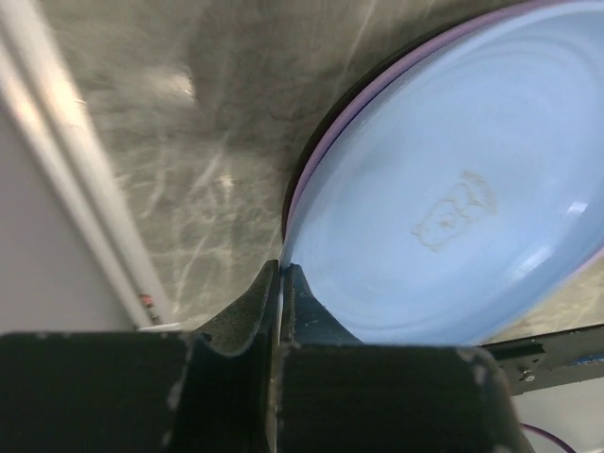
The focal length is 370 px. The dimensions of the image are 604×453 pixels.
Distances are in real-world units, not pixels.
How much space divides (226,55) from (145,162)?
0.215 ft

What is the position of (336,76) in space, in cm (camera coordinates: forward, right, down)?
(16.7, 1.6, -6.9)

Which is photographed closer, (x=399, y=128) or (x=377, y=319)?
(x=399, y=128)

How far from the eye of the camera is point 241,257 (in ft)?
0.758

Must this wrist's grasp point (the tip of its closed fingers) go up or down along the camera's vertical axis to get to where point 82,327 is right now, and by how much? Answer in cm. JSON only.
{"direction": "down", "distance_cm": 4.6}

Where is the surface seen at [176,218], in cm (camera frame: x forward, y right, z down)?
(20.4, -6.8, -0.6)

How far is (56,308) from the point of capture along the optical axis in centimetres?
21.1

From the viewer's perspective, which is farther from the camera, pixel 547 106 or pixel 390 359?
pixel 547 106

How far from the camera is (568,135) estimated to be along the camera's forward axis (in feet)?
0.615

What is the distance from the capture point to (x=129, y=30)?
14.2 cm

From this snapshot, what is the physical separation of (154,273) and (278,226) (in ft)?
0.274

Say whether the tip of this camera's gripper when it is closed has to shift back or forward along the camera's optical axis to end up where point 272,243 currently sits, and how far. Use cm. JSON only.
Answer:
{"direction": "forward", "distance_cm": 7.9}

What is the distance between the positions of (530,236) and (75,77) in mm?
258

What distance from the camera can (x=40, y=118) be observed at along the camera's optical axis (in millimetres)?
162

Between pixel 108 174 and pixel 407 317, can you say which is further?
pixel 407 317

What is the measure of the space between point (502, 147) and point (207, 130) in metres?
0.148

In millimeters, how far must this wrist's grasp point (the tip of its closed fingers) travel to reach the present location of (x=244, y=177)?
67

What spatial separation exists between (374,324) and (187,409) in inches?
8.05

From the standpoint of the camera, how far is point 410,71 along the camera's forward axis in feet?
0.439

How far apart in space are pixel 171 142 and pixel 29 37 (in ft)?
0.207

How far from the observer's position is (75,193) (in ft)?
0.628

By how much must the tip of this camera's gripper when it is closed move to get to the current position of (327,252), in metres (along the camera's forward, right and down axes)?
(0.029, 0.019, -0.006)

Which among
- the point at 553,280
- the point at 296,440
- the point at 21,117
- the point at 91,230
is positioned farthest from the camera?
the point at 553,280

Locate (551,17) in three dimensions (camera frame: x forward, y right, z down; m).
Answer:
(0.139, 0.096, -0.081)

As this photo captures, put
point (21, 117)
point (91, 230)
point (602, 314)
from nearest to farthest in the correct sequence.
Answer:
point (21, 117) < point (91, 230) < point (602, 314)

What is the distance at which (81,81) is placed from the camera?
151 mm

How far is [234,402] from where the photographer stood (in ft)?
0.179
